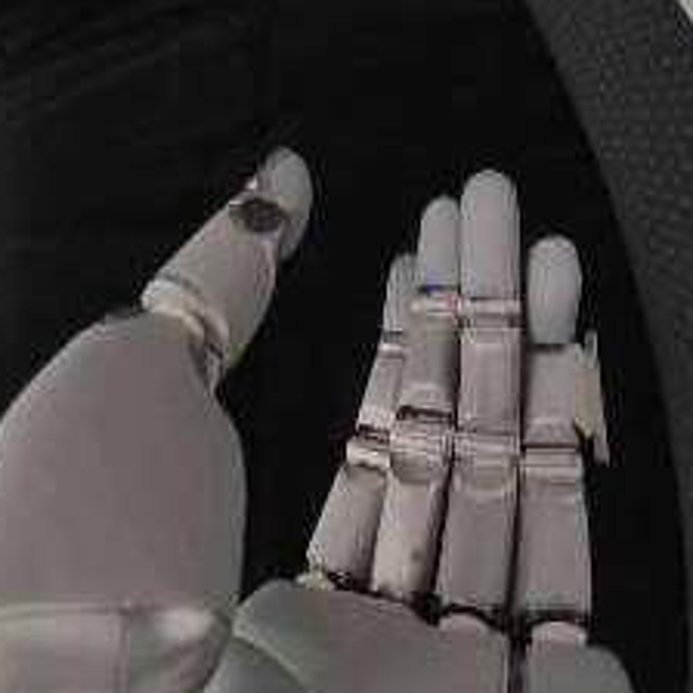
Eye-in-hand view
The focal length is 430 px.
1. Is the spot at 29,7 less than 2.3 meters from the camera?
Yes
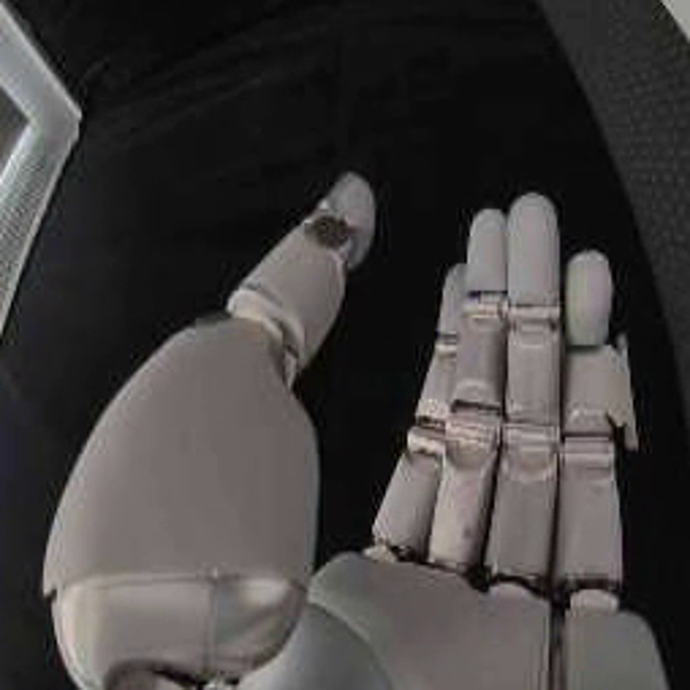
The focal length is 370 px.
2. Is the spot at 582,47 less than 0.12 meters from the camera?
No
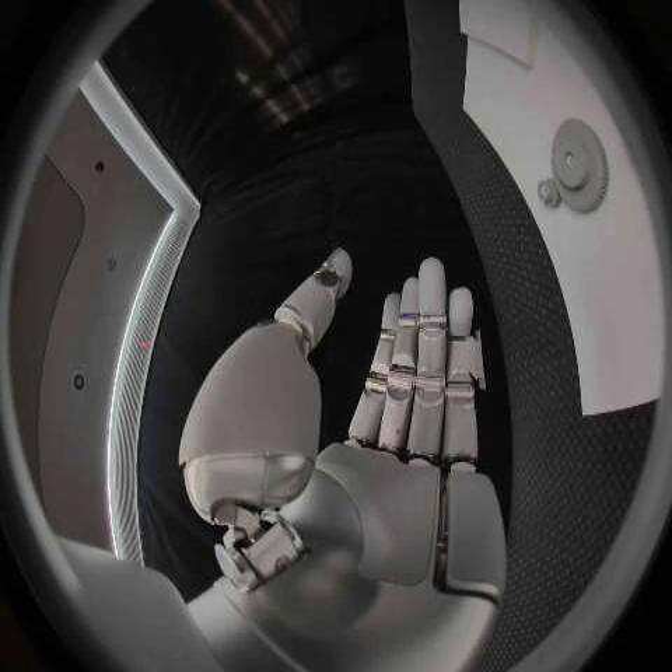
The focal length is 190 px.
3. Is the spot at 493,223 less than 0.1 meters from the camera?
No
